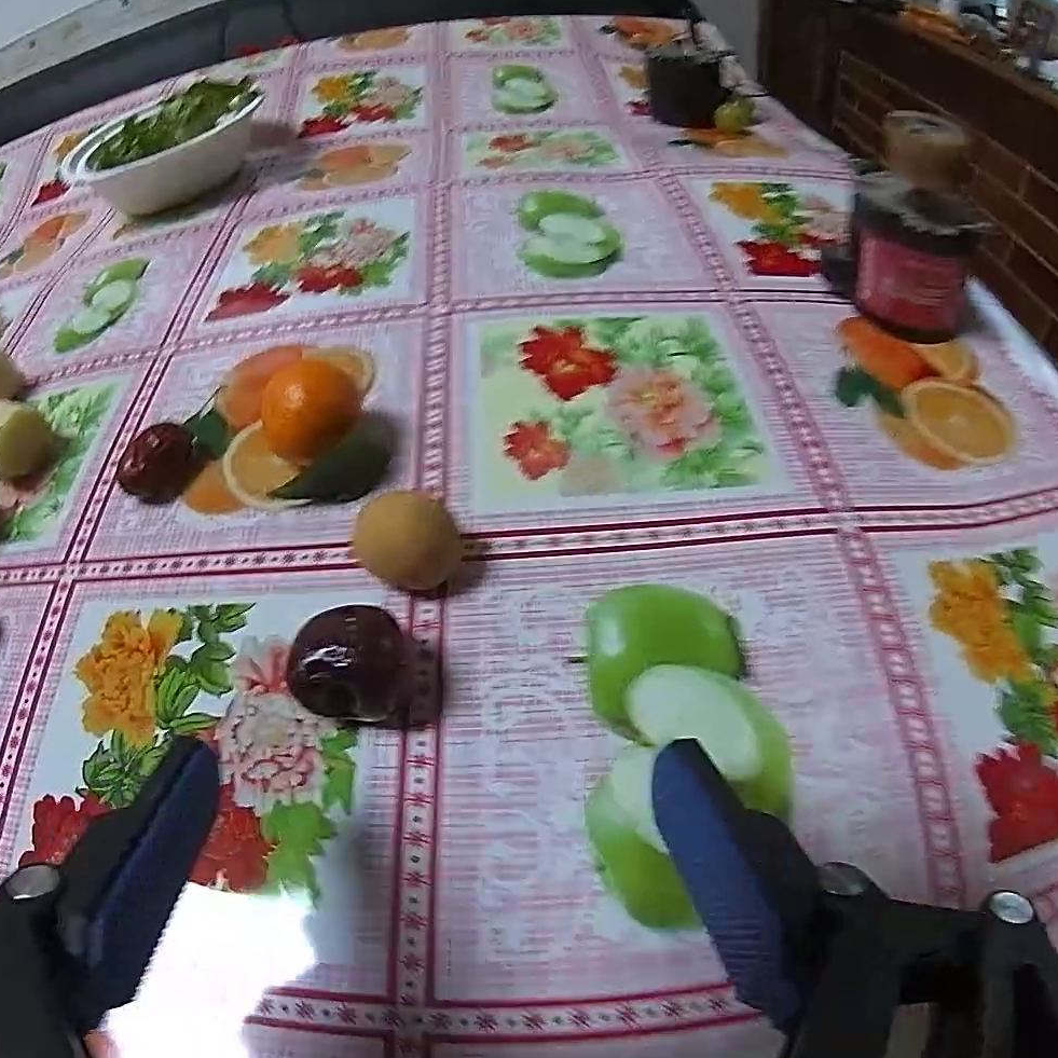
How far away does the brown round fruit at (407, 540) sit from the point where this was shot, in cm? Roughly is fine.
17 cm
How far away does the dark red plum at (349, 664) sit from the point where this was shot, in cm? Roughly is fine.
14 cm
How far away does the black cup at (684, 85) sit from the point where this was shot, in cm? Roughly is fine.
34 cm
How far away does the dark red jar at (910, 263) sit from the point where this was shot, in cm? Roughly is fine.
19 cm
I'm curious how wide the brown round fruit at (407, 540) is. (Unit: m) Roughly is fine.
0.03 m
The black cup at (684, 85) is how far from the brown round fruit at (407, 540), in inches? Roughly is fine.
16 in
